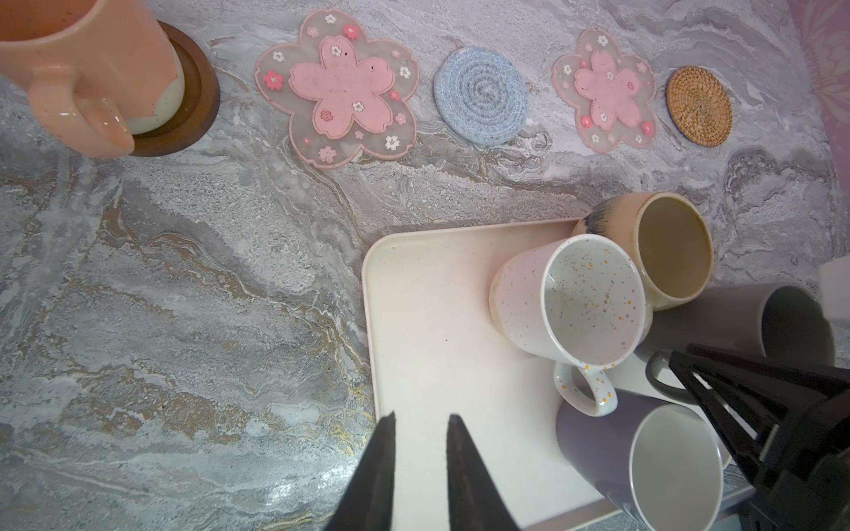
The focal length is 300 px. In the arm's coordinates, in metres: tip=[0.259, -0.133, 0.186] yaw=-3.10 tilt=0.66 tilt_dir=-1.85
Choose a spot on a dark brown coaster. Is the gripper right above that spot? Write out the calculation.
Dark brown coaster: pixel (178, 133)
Where the gripper would land: (371, 356)
Offset right in the image ≈ -0.160 m
Offset up in the image ≈ 0.171 m
Image right, in the arm's axes = (cos(yaw), sin(yaw)) = (cos(-3.10), sin(-3.10)) = (-0.999, -0.042)
Image up, in the arm's axes = (-sin(yaw), cos(yaw)) = (0.042, -0.999)
Move = offset right · image right + offset up · image up = -0.160 · (-0.999, -0.042) + 0.171 · (0.042, -0.999) = (0.167, -0.164) m
Goal = tip + move = (0.259, -0.133) + (0.167, -0.164) = (0.426, -0.297) m
Length of the move = √(0.167² + (-0.164)²) = 0.234 m
Lined up (within 0.02 m)? 0.234 ≥ 0.02, so no
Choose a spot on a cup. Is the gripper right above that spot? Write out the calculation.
Cup: pixel (568, 303)
Where the gripper would land: (371, 356)
Offset right in the image ≈ 0.186 m
Offset up in the image ≈ 0.042 m
Image right, in the arm's axes = (cos(yaw), sin(yaw)) = (cos(-3.10), sin(-3.10)) = (-0.999, -0.042)
Image up, in the arm's axes = (-sin(yaw), cos(yaw)) = (0.042, -0.999)
Move = offset right · image right + offset up · image up = 0.186 · (-0.999, -0.042) + 0.042 · (0.042, -0.999) = (-0.184, -0.050) m
Goal = tip + move = (0.259, -0.133) + (-0.184, -0.050) = (0.075, -0.183) m
Length of the move = √((-0.184)² + (-0.050)²) = 0.191 m
Lined up (within 0.02 m)? 0.191 ≥ 0.02, so no
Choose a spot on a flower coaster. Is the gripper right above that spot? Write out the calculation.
Flower coaster: pixel (341, 80)
Where the gripper would land: (371, 356)
Offset right in the image ≈ -0.034 m
Offset up in the image ≈ 0.244 m
Image right, in the arm's axes = (cos(yaw), sin(yaw)) = (cos(-3.10), sin(-3.10)) = (-0.999, -0.042)
Image up, in the arm's axes = (-sin(yaw), cos(yaw)) = (0.042, -0.999)
Move = offset right · image right + offset up · image up = -0.034 · (-0.999, -0.042) + 0.244 · (0.042, -0.999) = (0.044, -0.242) m
Goal = tip + move = (0.259, -0.133) + (0.044, -0.242) = (0.303, -0.375) m
Length of the move = √(0.044² + (-0.242)²) = 0.246 m
Lined up (within 0.02 m)? 0.246 ≥ 0.02, so no
